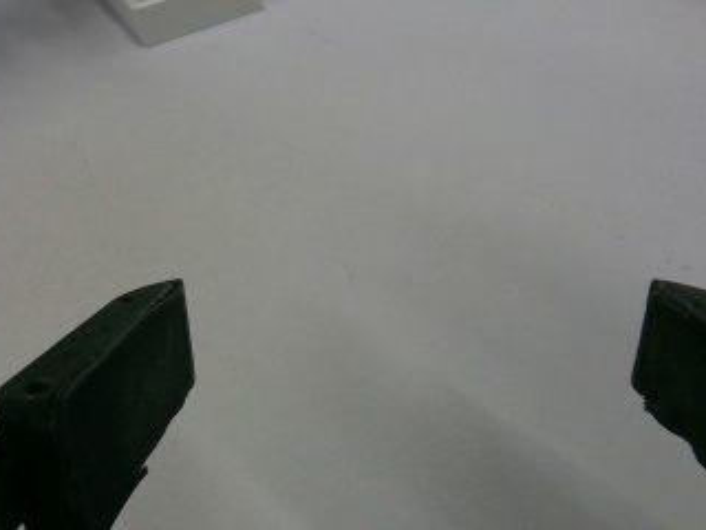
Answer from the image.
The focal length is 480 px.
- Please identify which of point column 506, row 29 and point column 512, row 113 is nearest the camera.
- Point column 512, row 113.
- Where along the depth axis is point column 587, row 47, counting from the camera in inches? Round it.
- Roughly 11 inches.
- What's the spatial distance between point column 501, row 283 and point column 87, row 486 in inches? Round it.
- Roughly 5 inches.
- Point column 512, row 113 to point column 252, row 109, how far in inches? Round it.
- Roughly 5 inches.
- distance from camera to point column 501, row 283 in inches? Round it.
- Roughly 7 inches.
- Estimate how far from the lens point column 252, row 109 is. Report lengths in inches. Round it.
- Roughly 10 inches.
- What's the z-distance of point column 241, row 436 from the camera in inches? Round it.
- Roughly 6 inches.
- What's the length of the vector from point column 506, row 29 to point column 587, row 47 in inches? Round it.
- Roughly 2 inches.
